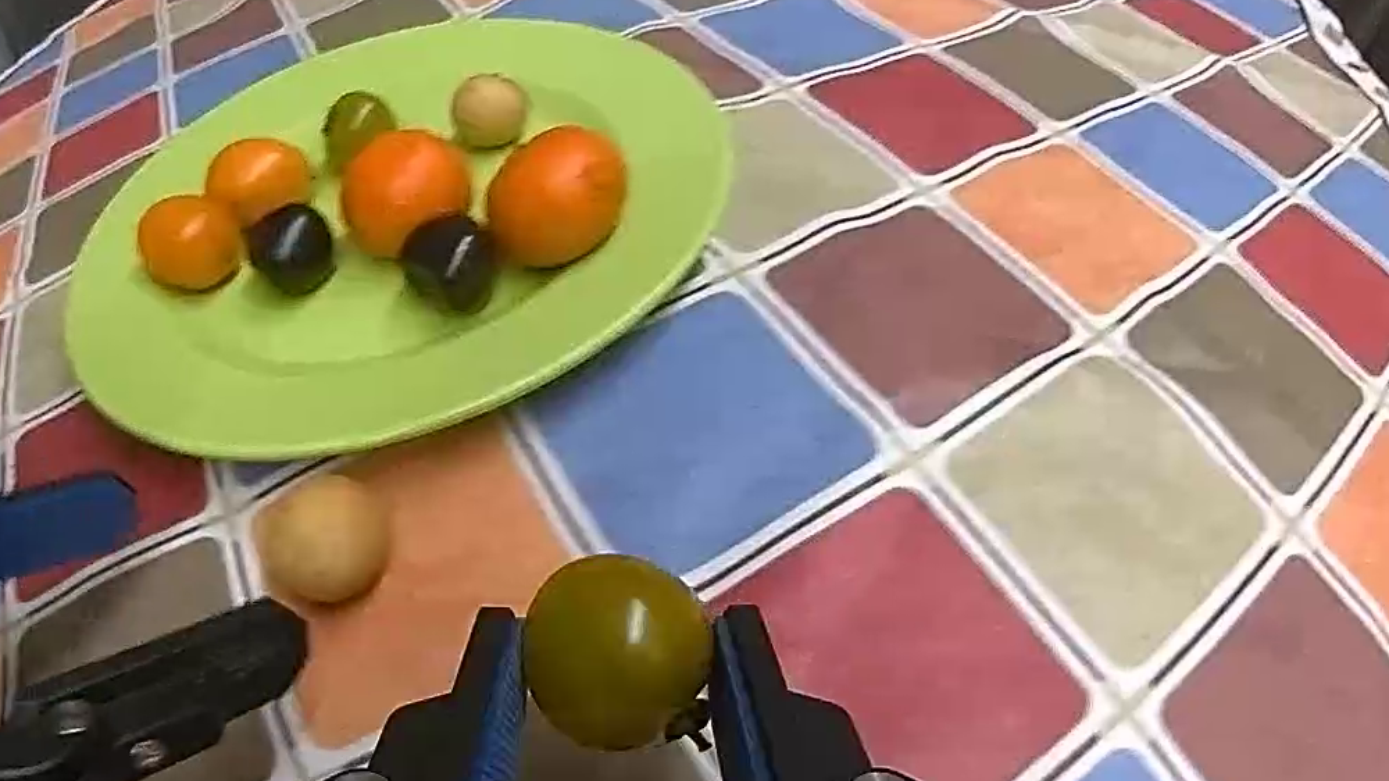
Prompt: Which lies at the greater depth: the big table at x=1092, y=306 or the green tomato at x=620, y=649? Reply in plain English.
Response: Between the big table at x=1092, y=306 and the green tomato at x=620, y=649, the one lying at greater depth is the big table.

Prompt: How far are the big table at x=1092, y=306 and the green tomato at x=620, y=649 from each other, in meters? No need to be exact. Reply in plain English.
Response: Between the big table at x=1092, y=306 and the green tomato at x=620, y=649, the distance is 0.18 metres.

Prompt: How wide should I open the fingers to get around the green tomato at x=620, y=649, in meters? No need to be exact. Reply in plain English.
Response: Measured across, the green tomato at x=620, y=649 comes to 0.03 metres.

